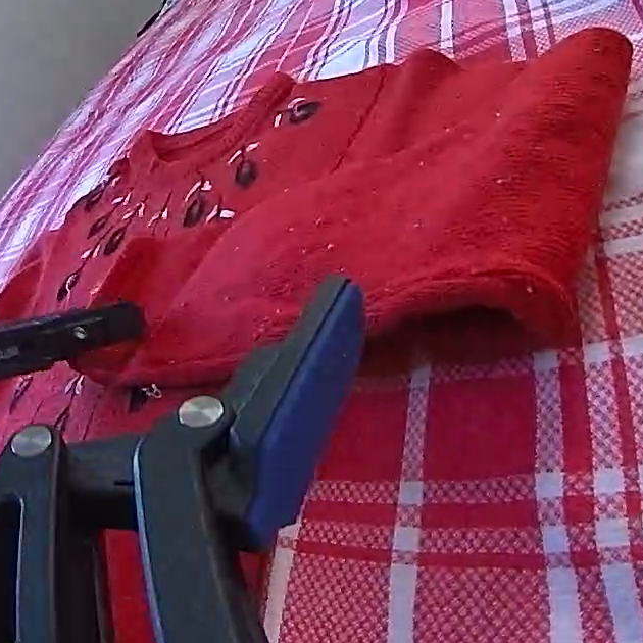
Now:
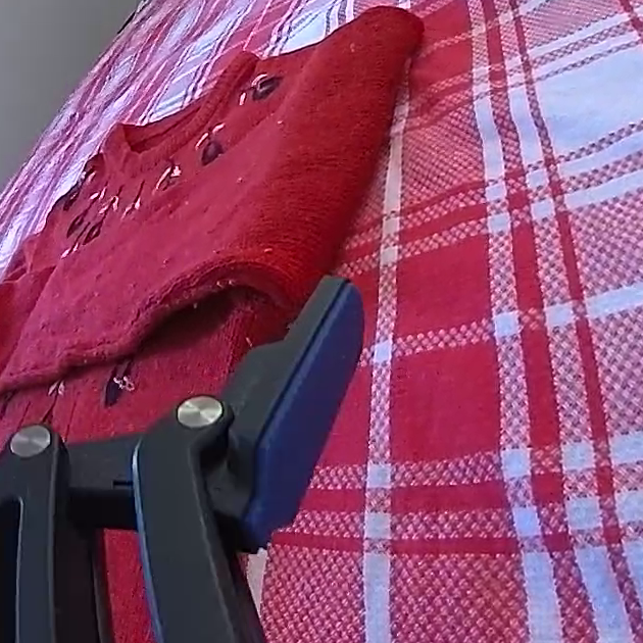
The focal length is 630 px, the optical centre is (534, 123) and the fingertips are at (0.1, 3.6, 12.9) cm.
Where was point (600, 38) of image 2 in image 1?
[642, 96]
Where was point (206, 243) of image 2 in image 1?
[242, 264]
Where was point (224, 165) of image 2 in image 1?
[259, 187]
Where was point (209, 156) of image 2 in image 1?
[243, 176]
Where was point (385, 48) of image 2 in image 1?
[427, 86]
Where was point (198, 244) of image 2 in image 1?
[233, 264]
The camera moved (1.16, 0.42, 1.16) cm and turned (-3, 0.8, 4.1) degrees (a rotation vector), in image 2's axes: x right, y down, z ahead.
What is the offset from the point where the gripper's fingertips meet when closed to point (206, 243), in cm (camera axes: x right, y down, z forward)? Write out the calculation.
Same point in image 1: (242, 264)
Lens distortion: too large to triangulate
Estimated depth ≈ 20.6 cm
Right of the camera ≈ -12.0 cm
Down from the camera ≈ 4.4 cm
From the fingertips = (right, down, depth) - fingertips = (-12.0, 4.4, 20.6) - (0.1, 3.6, 12.9) = (-12.1, 0.8, 7.7) cm
Would closing now pinch that exact spot? no
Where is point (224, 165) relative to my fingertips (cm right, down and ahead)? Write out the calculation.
Same point in image 1: (259, 187)
Lens distortion: too large to triangulate
Estimated depth ≈ 27.7 cm
Right of the camera ≈ -14.9 cm
Down from the camera ≈ 2.0 cm
From the fingertips = (right, down, depth) - fingertips = (-14.9, 2.0, 27.7) - (0.1, 3.6, 12.9) = (-15.0, -1.6, 14.8) cm
Would closing now pinch that exact spot? no
